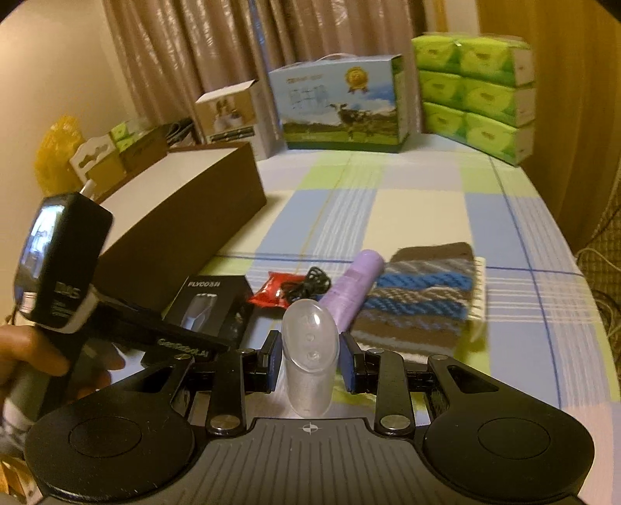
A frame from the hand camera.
Q1. Tell me the distance between the camera and the small box at [233, 113]. Tell me briefly.
A1. About 56.2 cm.

Q2. depth from camera for the shaver box at [217, 303]
Tell me briefly.
A2. The camera is 29.2 cm from the shaver box at [217, 303].

Q3. Give me the range from the camera to the milk carton case at [342, 105]. Tell me briefly.
A3. About 52.4 cm.

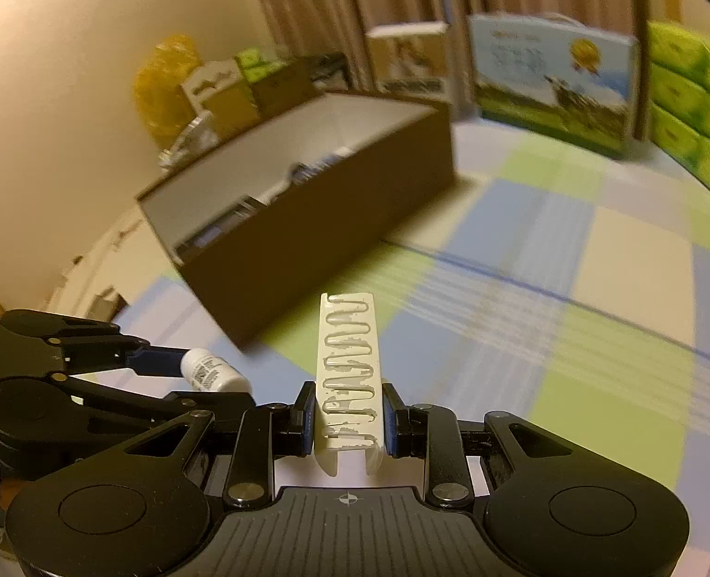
Q4. Tell me the distance between the camera and the white ribbed plastic clip at [348, 358]. Tell me briefly.
A4. About 13.5 cm.

Q5. depth from camera for the brown box at [329, 218]
Tell me briefly.
A5. The camera is 32.3 cm from the brown box at [329, 218].

Q6. Give me the range from the camera to the surface at [173, 188]. Tell me briefly.
A6. About 42.1 cm.

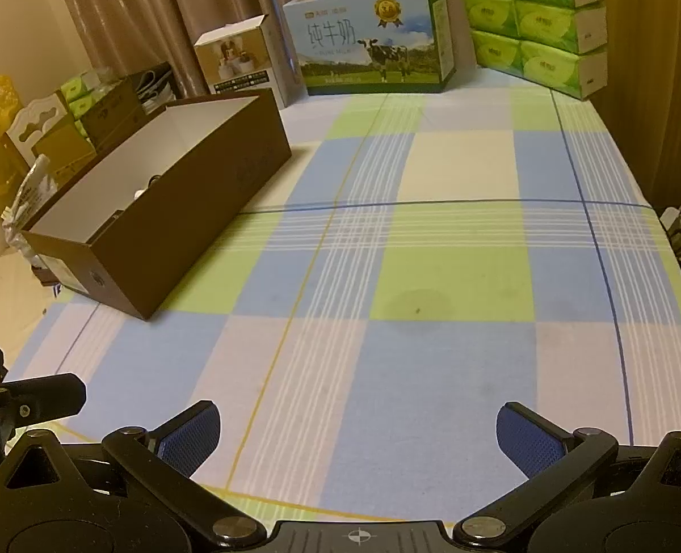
Q7. Tell me the distance between the camera and the surface at [565, 318]. Tell me briefly.
A7. About 32.8 cm.

Q8. depth from camera for the surface at [90, 394]
Tell me briefly.
A8. The camera is 39.1 cm from the surface at [90, 394].

Q9. Give me the range from the camera to the surface at [31, 386]. Tell me briefly.
A9. About 13.8 cm.

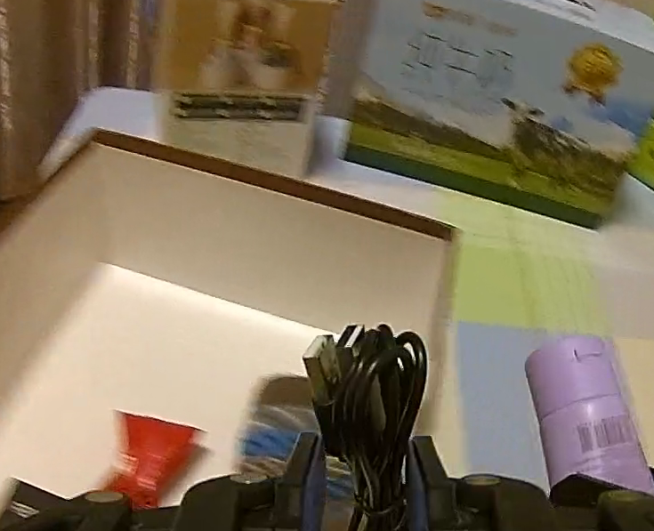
Q10. Tell me the distance between the camera and the red packet at [152, 458]. Tell me briefly.
A10. About 34.4 cm.

Q11. depth from camera for the white-and-tan carton at [248, 68]
Tell me briefly.
A11. The camera is 51.0 cm from the white-and-tan carton at [248, 68].

Q12. Give me the range from the camera to the cow at [546, 143]. Tell me briefly.
A12. About 58.9 cm.

